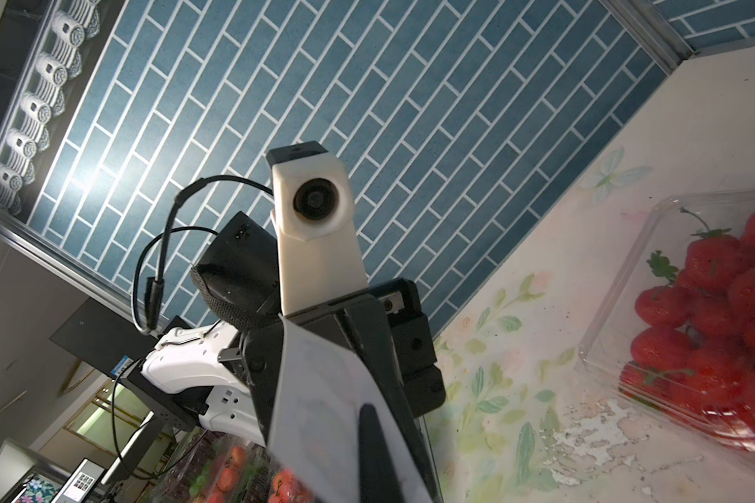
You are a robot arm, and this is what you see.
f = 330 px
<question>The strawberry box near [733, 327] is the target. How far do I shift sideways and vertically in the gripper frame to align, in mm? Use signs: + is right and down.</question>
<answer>(294, 90)</answer>
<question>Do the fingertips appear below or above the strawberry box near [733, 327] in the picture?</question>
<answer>below</answer>
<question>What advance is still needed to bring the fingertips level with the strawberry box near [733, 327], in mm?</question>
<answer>137</answer>
